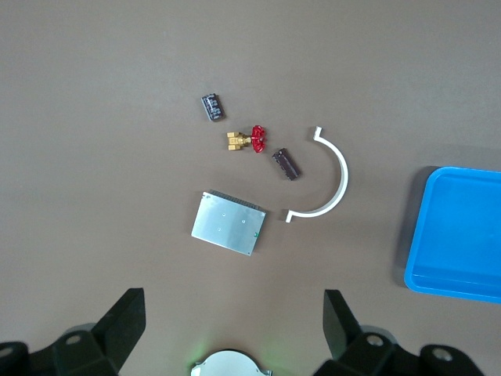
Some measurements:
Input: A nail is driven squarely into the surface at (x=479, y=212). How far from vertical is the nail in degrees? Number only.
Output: 0
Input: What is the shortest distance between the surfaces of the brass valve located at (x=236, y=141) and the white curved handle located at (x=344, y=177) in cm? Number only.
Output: 11.5
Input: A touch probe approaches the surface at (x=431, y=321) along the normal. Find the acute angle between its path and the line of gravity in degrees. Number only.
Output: 0
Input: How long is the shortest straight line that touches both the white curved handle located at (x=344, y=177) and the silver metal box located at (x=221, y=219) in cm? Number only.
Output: 4.0
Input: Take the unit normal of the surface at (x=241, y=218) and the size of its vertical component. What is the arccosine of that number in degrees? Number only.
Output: 0
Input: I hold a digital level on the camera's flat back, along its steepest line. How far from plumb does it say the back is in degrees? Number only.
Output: 78
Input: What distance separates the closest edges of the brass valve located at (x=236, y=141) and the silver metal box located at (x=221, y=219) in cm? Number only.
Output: 8.6
